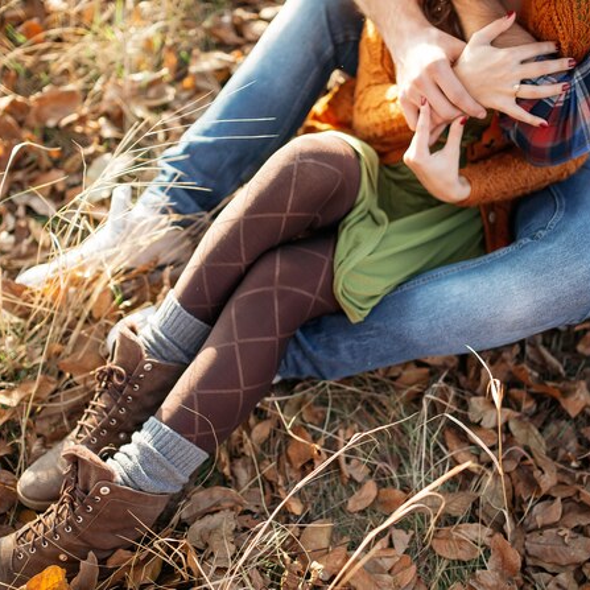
Find the depth of the diamond pattern tights at (x=260, y=284). Answer: 1.20 m.
The gray wool sock at (x=156, y=459): how wide? Answer: 0.09 m.
